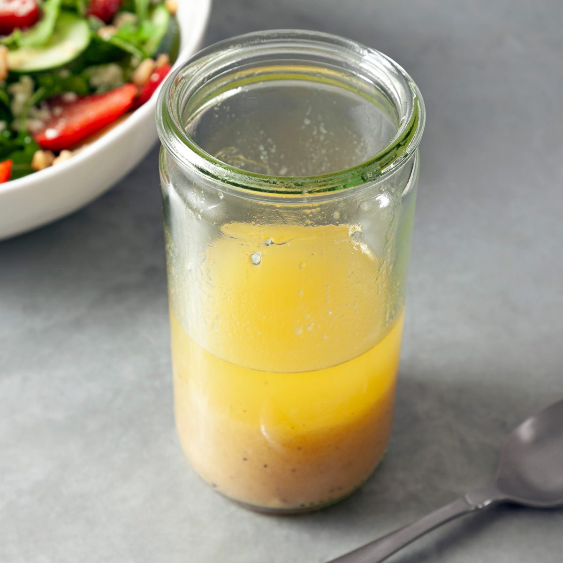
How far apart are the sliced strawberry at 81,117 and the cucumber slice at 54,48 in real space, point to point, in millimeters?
~30 mm
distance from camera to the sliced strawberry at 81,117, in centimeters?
~49.9 cm
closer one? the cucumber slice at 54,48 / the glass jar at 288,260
The glass jar
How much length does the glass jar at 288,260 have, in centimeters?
~13.1 cm
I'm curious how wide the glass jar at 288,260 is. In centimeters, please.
~6.6 cm
